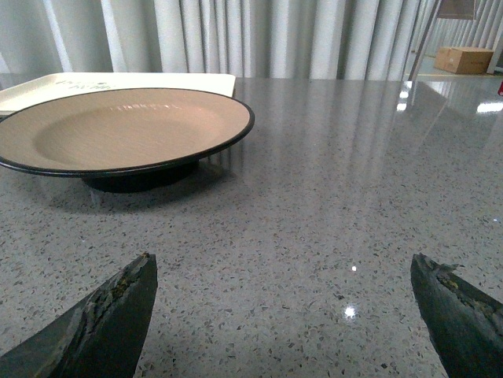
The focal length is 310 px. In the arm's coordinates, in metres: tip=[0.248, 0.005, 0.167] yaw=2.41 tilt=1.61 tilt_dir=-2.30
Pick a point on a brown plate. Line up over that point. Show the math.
Brown plate: pixel (118, 131)
Where the gripper would land: below the picture
Offset right in the picture ≈ -0.152 m
Offset up in the picture ≈ 0.247 m
Picture right, in the arm's axes = (cos(yaw), sin(yaw)) = (cos(2.41), sin(2.41)) = (-0.744, 0.668)
Picture up, in the arm's axes = (-sin(yaw), cos(yaw)) = (-0.668, -0.744)
Move = offset right × picture right + offset up × picture up = -0.152 × (-0.744, 0.668) + 0.247 × (-0.668, -0.744) = (-0.052, -0.285) m
Goal = tip + move = (0.248, 0.005) + (-0.052, -0.285) = (0.196, -0.280) m
Distance to move = √((-0.052)² + (-0.285)²) = 0.290 m
Lined up before the move (within 0.02 m)? 0.290 ≥ 0.02, so no
